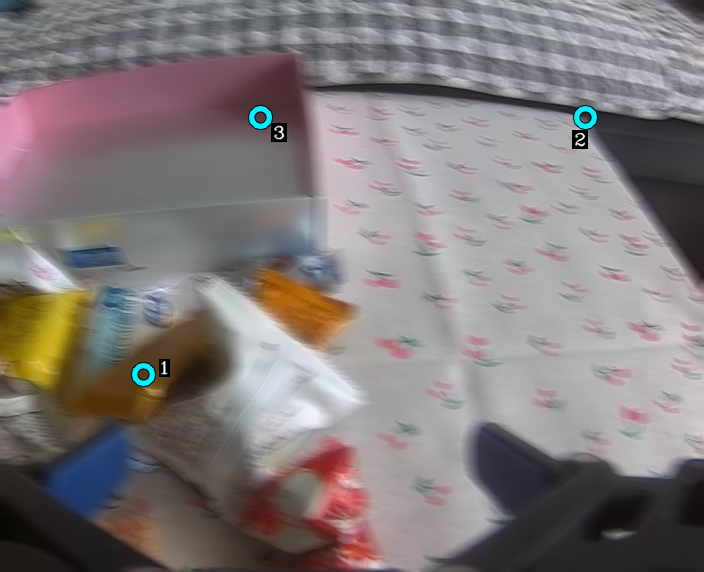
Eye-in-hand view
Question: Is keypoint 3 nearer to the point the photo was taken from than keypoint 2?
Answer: Yes

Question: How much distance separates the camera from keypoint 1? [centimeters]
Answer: ~18.8 cm

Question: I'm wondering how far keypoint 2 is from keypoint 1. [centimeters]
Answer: ~45.3 cm

